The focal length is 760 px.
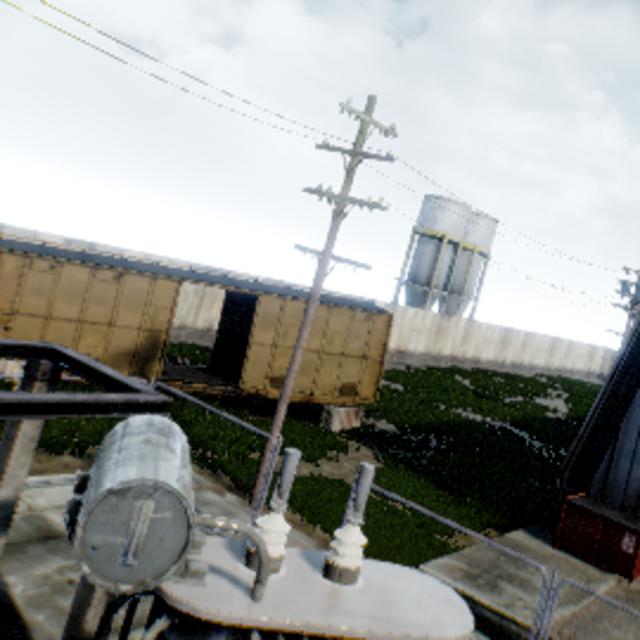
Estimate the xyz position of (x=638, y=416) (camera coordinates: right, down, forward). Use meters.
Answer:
(8.08, 2.35, 18.75)

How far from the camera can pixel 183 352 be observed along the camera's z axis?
33.4 m

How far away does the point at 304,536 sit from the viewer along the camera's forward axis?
16.8 metres

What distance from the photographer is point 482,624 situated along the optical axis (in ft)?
47.1

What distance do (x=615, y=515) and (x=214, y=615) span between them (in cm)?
1394

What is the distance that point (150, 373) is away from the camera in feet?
80.2

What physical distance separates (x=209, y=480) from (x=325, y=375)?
8.23 metres

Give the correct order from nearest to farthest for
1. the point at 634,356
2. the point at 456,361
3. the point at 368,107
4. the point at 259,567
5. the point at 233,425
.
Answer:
1. the point at 259,567
2. the point at 368,107
3. the point at 634,356
4. the point at 233,425
5. the point at 456,361

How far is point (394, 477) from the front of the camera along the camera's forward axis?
75.2 feet

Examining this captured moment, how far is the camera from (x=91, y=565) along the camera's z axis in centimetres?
600

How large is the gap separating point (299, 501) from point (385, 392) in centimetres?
1787

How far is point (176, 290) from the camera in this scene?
80.0 ft

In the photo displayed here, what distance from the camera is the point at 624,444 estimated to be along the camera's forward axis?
18936 mm

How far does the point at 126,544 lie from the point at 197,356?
28332 millimetres

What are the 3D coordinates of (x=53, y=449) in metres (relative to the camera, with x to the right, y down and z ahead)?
(-5.65, 2.62, 18.42)

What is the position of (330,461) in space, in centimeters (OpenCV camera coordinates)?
(51, 391, 2332)

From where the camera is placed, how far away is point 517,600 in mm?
14763

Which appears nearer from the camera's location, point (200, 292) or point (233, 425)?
point (233, 425)

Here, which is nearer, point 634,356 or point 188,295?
point 634,356

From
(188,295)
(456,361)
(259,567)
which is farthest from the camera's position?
(456,361)

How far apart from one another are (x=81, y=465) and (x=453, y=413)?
67.1 feet

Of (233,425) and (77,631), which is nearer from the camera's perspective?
(77,631)

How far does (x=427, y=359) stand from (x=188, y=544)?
47.4 metres
